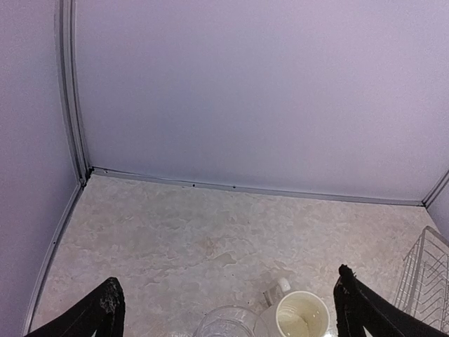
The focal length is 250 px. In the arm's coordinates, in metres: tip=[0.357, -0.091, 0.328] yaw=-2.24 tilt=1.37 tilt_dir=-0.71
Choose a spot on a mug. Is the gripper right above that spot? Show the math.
Mug: pixel (299, 315)
Going straight down, the gripper lands: below the image
Gap right in the image ≈ 0.191 m
Gap up in the image ≈ 0.090 m
Image right, in the arm's axes = (cos(yaw), sin(yaw)) = (cos(-2.24), sin(-2.24)) = (-0.620, -0.784)
Image up, in the arm's axes = (-sin(yaw), cos(yaw)) = (0.784, -0.620)
Move = gap right · image right + gap up · image up = 0.191 · (-0.620, -0.784) + 0.090 · (0.784, -0.620) = (-0.048, -0.206) m
New position = tip + move = (0.357, -0.091) + (-0.048, -0.206) = (0.309, -0.297) m
Length of the move = √((-0.048)² + (-0.206)²) = 0.212 m
Lined up (within 0.02 m)? 0.212 ≥ 0.02, so no
